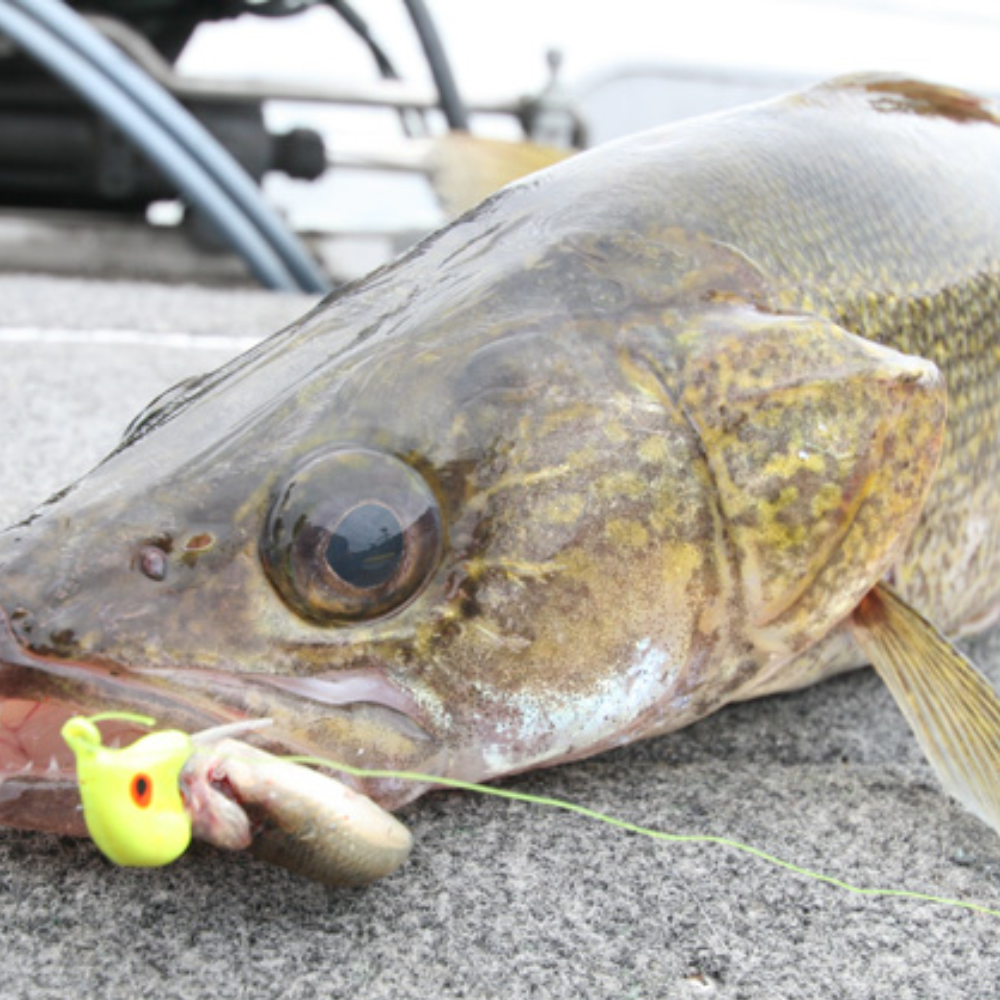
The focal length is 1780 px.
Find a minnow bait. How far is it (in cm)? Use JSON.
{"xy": [206, 778], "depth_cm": 18.3}
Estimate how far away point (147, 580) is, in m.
0.191
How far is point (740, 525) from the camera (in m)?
0.211
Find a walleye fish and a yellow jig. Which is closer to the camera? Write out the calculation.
Walleye fish: pixel (572, 489), depth ≈ 20.3 cm
Yellow jig: pixel (132, 790), depth ≈ 18.0 cm
Depths: 18.0 < 20.3
Answer: yellow jig
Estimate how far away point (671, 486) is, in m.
0.207
